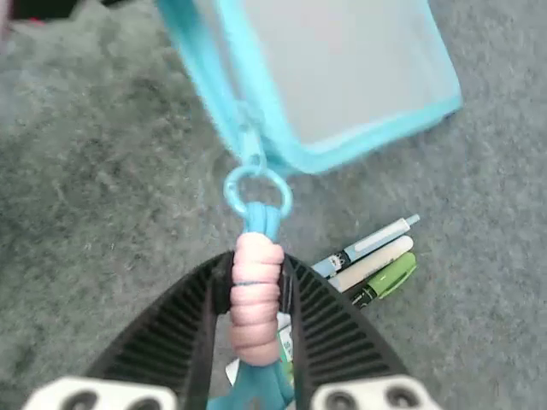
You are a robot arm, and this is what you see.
1. I'm trying to figure out if point column 158, row 231 or point column 173, row 329 is closer to the camera. Which?
It looks like point column 173, row 329 is nearer.
2. I'm trying to figure out if point column 138, row 309 or point column 479, row 309 is closer to the camera. Which?
It looks like point column 138, row 309 is nearer.
3. I'm trying to figure out if point column 426, row 26 or point column 23, row 207 is closer to the camera. Which?
It looks like point column 23, row 207 is nearer.
4. Give me the direct distance from point column 138, row 309 to point column 426, row 26.
About 0.295 meters, straight-line.
5. Where along the depth axis is point column 298, row 257, counting from the camera?
That's 0.267 meters.
6. How far off is point column 173, row 329 from point column 298, row 257?
Approximately 0.177 meters.
7. How far apart are point column 479, row 309 and point column 23, row 207 in real space, point to point?
It's about 0.322 meters.
